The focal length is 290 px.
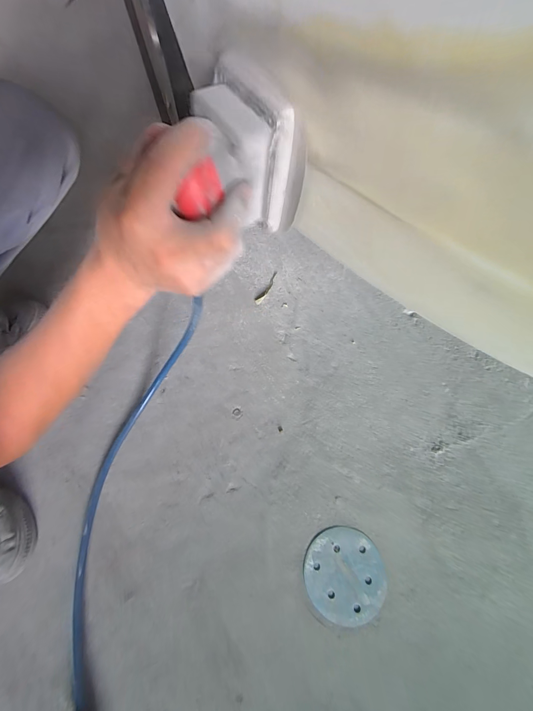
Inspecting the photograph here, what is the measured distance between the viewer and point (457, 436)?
1.623 ft

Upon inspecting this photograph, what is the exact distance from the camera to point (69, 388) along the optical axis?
29.9cm

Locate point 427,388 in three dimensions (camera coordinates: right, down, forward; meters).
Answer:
(0.292, 0.061, 0.529)

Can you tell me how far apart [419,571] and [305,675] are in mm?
213

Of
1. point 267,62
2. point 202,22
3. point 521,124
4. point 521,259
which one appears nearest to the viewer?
point 521,124

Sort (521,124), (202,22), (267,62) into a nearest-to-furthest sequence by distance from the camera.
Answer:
(521,124)
(267,62)
(202,22)

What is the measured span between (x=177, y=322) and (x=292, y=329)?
23.7cm

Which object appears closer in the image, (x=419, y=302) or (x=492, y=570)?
(x=419, y=302)

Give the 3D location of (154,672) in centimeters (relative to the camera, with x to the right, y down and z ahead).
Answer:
(-15.4, 43.8, 40.2)

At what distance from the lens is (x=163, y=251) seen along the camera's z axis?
0.639 ft

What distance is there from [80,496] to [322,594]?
0.40 meters

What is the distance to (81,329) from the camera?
0.27m

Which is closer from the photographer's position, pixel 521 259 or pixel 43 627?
pixel 521 259

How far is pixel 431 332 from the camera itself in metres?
0.57

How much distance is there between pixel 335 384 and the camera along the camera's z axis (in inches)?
21.16

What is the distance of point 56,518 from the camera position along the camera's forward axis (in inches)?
18.34

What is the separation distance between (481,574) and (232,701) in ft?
1.25

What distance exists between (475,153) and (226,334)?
49.7 centimetres

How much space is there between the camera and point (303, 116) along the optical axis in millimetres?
173

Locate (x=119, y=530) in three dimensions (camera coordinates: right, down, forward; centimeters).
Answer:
(-23.3, 27.7, 46.3)

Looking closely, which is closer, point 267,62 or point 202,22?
point 267,62

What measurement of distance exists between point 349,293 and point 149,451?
1.600 ft

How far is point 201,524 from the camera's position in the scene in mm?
460
